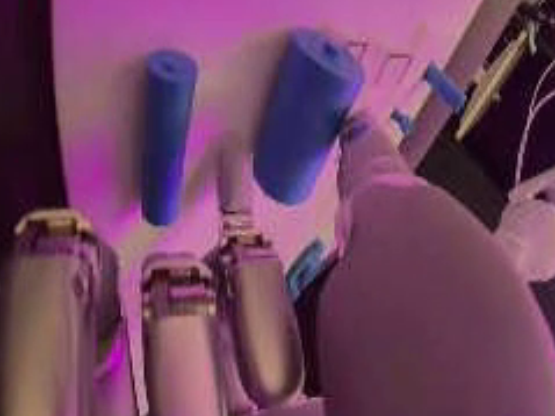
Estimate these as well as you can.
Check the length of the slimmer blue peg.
4.7 cm
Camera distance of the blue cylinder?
12.2 cm
